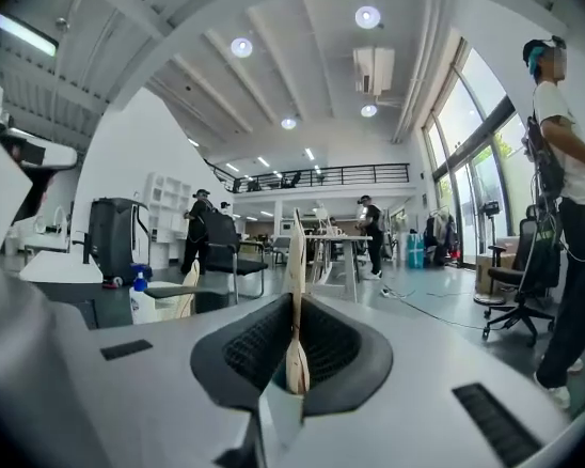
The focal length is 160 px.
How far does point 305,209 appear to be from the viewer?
22.465 feet

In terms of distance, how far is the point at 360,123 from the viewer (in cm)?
490.3

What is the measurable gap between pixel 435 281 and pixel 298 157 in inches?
236.00

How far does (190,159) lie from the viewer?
3.33 m

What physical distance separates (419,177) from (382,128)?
2302mm

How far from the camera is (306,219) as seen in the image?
6310mm

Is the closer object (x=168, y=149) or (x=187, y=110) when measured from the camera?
(x=168, y=149)

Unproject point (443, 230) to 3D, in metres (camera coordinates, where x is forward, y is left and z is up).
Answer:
(2.876, -3.467, 0.002)

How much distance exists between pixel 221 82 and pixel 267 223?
5669 mm

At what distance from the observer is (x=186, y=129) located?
5.36 metres

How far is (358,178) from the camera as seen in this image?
5.18 meters

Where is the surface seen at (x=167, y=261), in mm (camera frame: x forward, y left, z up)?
(2594, 2324, -550)

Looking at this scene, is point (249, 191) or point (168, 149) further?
point (249, 191)

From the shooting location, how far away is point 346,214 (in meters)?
6.51

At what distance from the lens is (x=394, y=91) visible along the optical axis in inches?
126.74

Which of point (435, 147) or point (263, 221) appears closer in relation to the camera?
point (435, 147)

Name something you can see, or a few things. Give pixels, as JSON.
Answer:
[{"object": "toothbrush", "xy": [296, 266]}]

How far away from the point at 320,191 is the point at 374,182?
1926 mm
